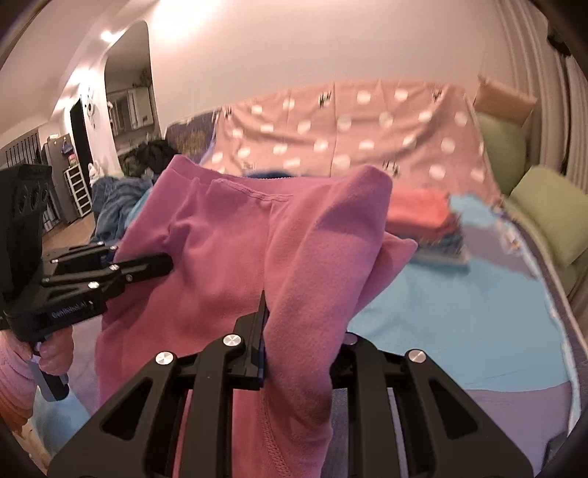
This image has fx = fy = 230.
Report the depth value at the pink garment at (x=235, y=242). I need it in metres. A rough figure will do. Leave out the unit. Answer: 0.17
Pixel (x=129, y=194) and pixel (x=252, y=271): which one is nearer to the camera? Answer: pixel (x=252, y=271)
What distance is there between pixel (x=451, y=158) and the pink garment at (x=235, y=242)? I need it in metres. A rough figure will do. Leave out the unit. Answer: 1.00
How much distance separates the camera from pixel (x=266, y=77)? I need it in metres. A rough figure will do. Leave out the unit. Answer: 1.12
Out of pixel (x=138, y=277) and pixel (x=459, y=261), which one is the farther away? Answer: pixel (x=459, y=261)
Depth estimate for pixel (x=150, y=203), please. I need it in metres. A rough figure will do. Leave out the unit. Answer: 0.16
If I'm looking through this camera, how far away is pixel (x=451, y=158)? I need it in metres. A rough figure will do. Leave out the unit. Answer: 0.75
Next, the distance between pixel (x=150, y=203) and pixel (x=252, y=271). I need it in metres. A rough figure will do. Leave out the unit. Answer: 0.10
